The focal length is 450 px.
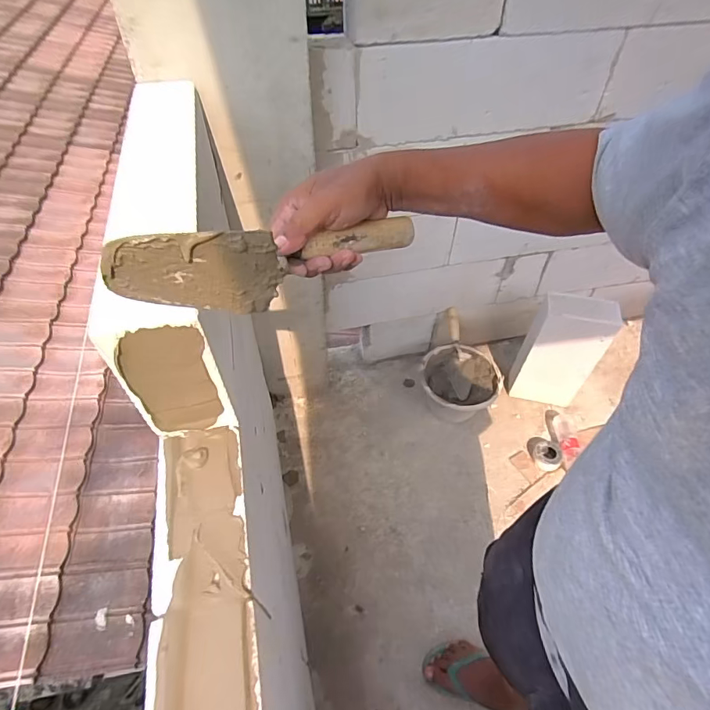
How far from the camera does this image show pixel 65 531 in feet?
7.662

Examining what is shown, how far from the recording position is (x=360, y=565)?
4.013 feet

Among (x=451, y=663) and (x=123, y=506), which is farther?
(x=123, y=506)

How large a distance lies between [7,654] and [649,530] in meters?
2.643

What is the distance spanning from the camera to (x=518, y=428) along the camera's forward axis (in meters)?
1.514

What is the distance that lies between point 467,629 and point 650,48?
1452 millimetres

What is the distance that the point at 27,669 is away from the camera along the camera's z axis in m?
1.937

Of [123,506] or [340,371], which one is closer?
[340,371]

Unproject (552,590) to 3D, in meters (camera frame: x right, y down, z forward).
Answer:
(0.149, 0.178, 0.337)

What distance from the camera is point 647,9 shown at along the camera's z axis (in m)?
0.972

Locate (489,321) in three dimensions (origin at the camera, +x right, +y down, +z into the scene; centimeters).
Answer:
(50.6, -12.5, 168.9)

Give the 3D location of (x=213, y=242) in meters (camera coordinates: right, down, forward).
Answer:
(-0.115, -0.091, 0.361)

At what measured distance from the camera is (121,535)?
94.94 inches

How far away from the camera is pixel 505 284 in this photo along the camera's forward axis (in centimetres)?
152.8

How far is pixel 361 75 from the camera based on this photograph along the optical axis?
94.6 cm

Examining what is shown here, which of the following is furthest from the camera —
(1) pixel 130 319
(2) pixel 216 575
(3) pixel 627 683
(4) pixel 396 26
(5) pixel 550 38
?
(5) pixel 550 38

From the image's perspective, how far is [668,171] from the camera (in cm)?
25.8

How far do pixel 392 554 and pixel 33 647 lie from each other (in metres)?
1.855

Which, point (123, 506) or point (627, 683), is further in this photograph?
point (123, 506)

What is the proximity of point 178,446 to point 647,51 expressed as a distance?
130.7 centimetres

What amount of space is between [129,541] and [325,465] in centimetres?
162.5

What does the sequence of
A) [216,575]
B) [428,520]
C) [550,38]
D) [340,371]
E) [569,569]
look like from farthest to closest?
[340,371] > [428,520] > [550,38] > [216,575] > [569,569]

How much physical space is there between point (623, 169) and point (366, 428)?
1238mm
